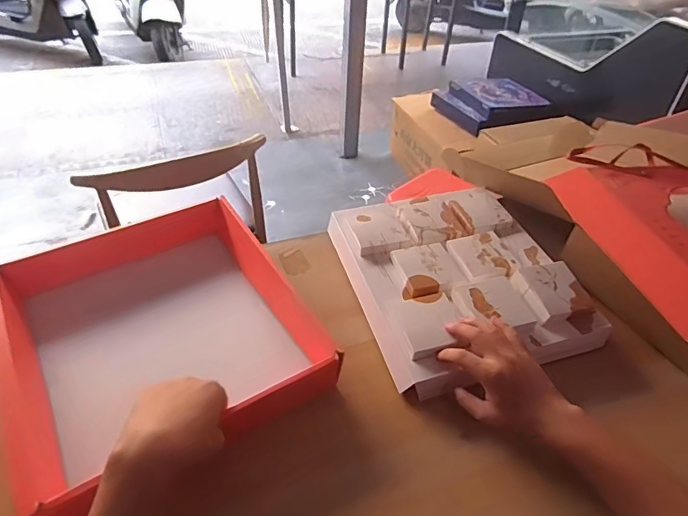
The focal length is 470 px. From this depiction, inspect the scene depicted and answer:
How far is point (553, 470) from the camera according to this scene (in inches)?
19.81

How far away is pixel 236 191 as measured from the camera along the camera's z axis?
4.957 feet

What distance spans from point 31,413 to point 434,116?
2006mm

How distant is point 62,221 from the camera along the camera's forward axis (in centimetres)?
201.3

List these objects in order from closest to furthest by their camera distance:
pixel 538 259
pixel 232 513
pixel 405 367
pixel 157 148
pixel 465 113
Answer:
pixel 232 513, pixel 405 367, pixel 538 259, pixel 465 113, pixel 157 148

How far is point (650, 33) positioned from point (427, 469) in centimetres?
180.1

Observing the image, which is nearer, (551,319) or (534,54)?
(551,319)

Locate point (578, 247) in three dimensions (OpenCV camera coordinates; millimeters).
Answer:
(361, -17, 708)

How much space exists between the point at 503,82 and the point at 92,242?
2.115 meters

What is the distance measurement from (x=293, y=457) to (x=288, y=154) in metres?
2.142

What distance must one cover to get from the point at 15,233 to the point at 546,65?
2.506 meters

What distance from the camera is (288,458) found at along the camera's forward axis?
535 millimetres

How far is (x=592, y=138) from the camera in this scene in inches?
40.71

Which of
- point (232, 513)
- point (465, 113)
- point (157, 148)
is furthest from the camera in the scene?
point (157, 148)

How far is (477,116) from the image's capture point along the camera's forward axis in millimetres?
2031

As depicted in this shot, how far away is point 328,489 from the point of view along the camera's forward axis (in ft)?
1.757

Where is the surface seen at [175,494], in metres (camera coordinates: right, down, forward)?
(-0.168, 0.235, 0.467)

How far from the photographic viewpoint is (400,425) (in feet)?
1.858

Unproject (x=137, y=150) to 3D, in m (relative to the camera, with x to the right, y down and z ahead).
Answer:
(-1.112, -0.581, 2.532)

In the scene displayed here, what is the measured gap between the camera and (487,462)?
1.735ft

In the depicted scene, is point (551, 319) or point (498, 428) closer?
point (498, 428)

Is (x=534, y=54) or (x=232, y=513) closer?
(x=232, y=513)

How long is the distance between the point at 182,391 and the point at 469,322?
1.148 ft
